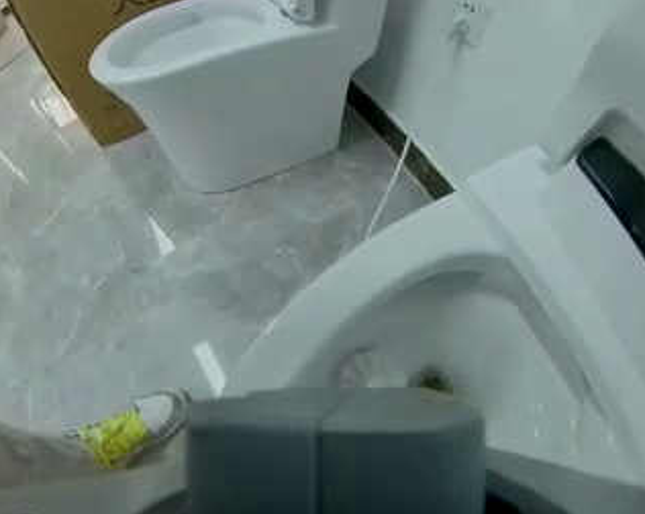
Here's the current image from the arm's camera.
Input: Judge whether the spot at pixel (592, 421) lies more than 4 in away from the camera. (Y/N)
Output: Y.
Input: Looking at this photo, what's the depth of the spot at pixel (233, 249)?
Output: 29 in.
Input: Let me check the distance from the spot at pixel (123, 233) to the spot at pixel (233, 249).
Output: 13 in.
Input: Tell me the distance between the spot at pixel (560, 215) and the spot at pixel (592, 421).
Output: 9 in.
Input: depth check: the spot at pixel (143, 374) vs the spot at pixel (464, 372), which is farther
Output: The spot at pixel (143, 374).
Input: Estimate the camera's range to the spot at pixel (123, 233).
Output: 30 in.
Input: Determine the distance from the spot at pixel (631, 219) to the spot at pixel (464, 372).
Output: 12 in.
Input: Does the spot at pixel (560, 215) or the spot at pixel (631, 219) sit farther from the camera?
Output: The spot at pixel (560, 215).
